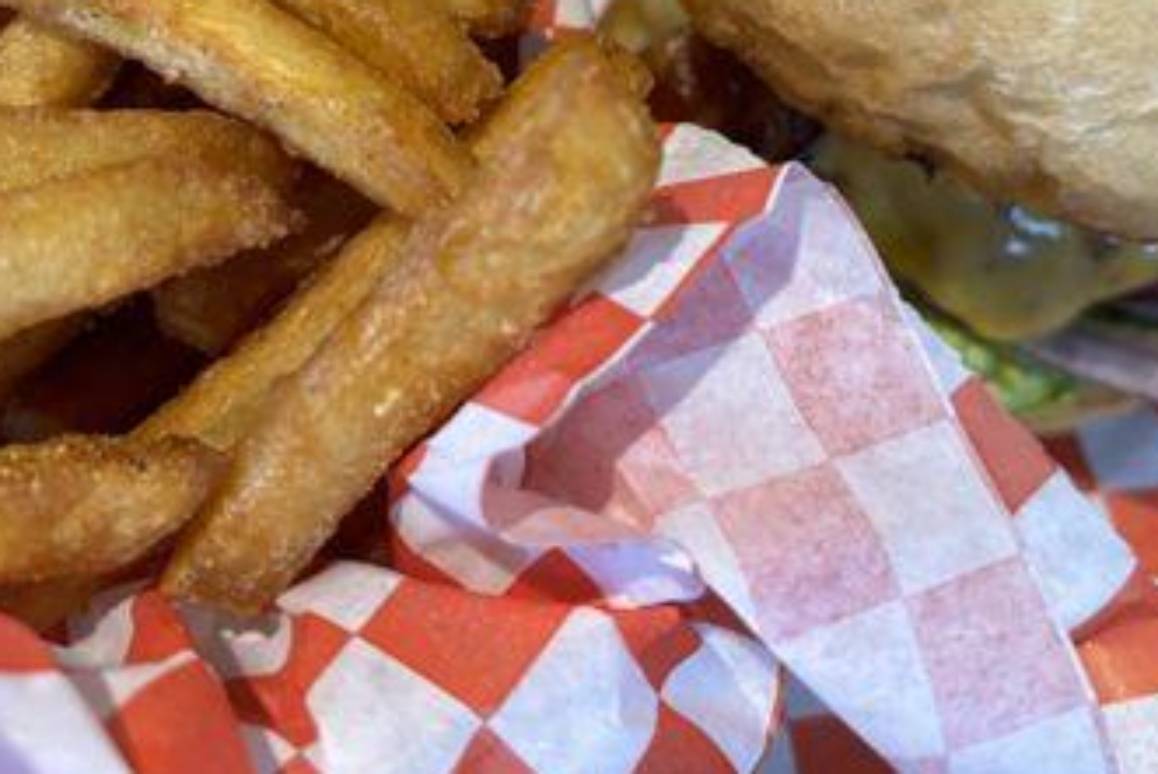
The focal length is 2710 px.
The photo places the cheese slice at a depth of 14.5 inches.
